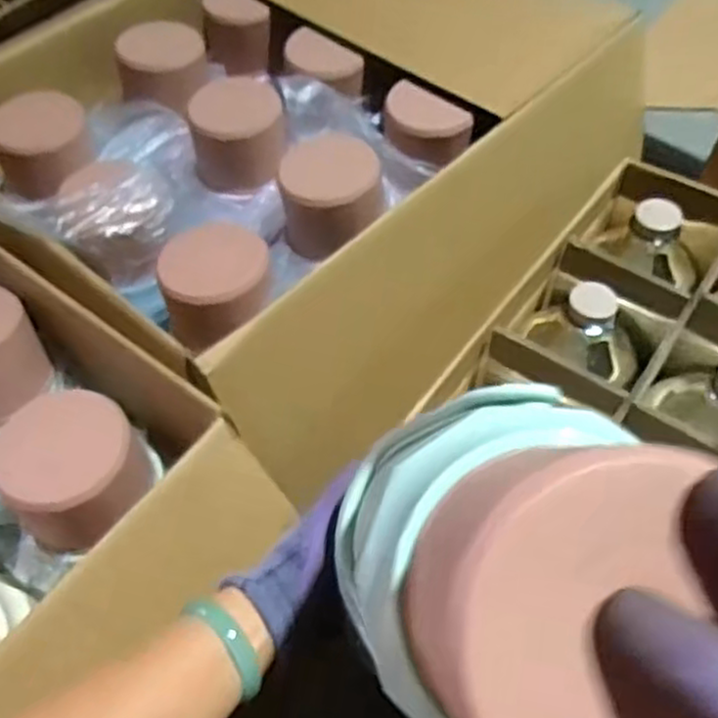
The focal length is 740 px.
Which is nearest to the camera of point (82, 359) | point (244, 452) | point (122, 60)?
point (244, 452)

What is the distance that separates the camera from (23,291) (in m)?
0.697

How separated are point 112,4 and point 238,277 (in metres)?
0.530

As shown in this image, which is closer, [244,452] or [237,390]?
[244,452]

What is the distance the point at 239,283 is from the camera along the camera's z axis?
67.1 centimetres

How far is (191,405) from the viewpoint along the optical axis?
1.907 ft

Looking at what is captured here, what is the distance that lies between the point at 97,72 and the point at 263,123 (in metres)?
0.282

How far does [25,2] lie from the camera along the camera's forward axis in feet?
3.334

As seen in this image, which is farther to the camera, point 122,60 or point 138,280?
point 122,60

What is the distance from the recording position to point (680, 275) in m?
0.833

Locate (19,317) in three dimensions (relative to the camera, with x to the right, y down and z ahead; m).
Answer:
(-0.310, -0.038, 0.672)

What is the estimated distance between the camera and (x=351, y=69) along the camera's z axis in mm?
874

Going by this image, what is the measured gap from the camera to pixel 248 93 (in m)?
0.857

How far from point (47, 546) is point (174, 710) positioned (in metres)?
0.252

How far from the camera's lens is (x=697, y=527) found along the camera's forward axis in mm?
188

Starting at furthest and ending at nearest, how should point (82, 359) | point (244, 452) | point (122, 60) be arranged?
point (122, 60)
point (82, 359)
point (244, 452)

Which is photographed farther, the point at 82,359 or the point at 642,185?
the point at 642,185

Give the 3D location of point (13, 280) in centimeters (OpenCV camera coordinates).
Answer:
(-32.4, -7.4, 69.0)

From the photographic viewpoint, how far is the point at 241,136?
81.0 centimetres

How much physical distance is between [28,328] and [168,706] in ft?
1.326

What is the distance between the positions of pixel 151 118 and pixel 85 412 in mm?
446

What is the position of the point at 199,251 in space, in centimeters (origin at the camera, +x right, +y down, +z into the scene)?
(-14.8, -9.9, 68.0)

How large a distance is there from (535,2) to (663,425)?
0.679 meters
